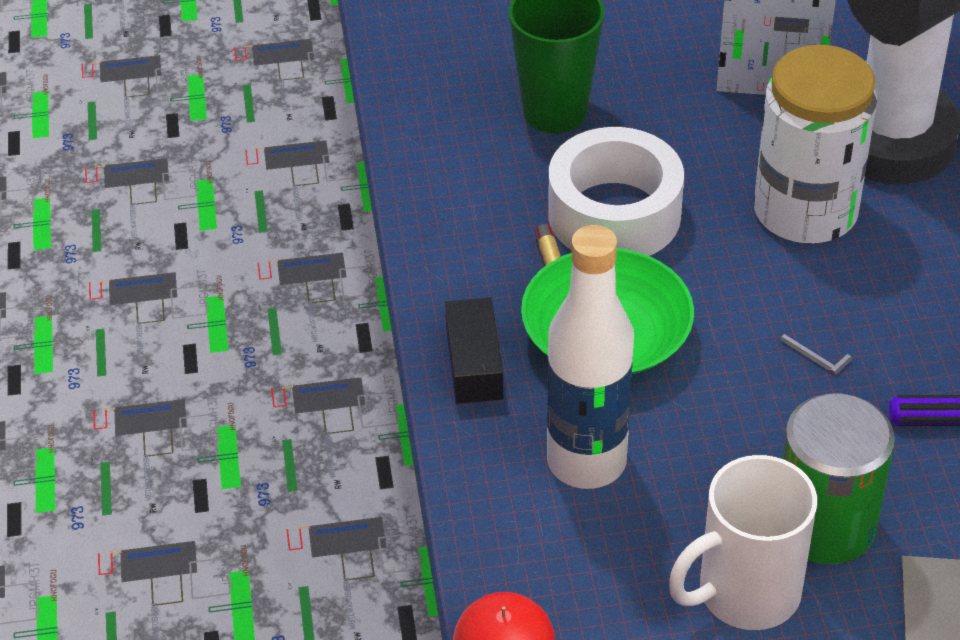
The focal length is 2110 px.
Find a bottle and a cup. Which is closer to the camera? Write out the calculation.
Bottle: pixel (589, 369), depth ≈ 146.3 cm
Cup: pixel (555, 63), depth ≈ 175.4 cm
Compare the depths: 146.3 < 175.4
Closer to the camera: bottle
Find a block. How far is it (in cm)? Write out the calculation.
Position in the image: (474, 350)
Opposite edges: (449, 353), (498, 347)
Apparent size = √((498 - 449)² + (353 - 347)²) = 49 px
Physical size ≈ 3.8 cm
Depth = focal length · physical size / apparent size = 2110 · 3.8 / 49 = 163.6 cm
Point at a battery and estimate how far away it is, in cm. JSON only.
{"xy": [547, 243], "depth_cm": 171.5}
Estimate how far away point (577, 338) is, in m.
1.453
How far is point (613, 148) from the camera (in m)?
1.752
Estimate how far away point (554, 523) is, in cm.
154.1
